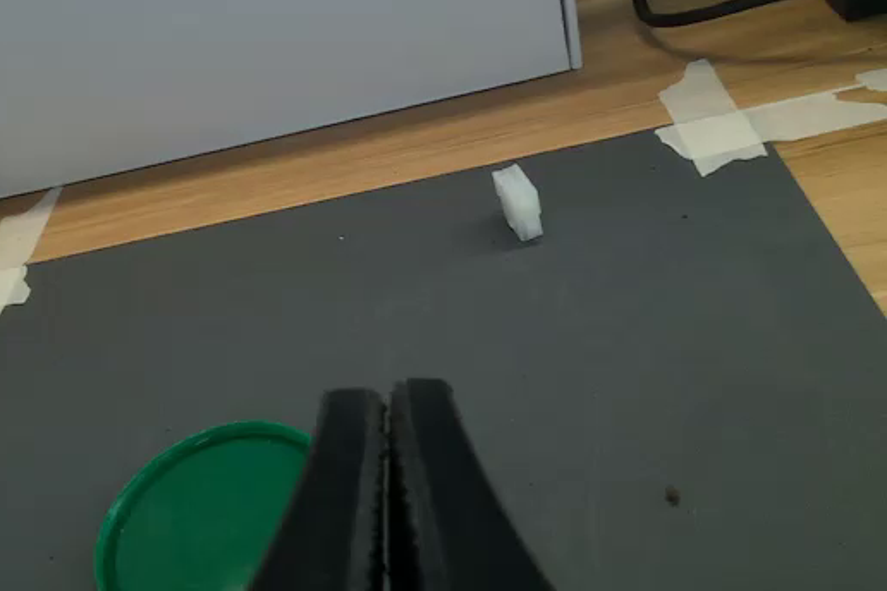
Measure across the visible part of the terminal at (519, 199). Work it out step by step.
True size ≈ 3.3 cm
Edges: (506, 167), (534, 237)
Apparent size = sqrt((534 - 506)^2 + (237 - 167)^2) = 75 px
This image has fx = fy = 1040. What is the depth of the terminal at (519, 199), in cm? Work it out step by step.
Distance = focal length * true size / apparent size = 1040 * 3.3 / 75 = 45.8 cm
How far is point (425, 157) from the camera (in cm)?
53.2
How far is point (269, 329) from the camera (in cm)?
45.1
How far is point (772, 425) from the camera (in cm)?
34.4
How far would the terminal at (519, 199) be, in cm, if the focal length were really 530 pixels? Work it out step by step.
Distance = focal length * true size / apparent size = 530 * 3.3 / 75 = 23.3 cm
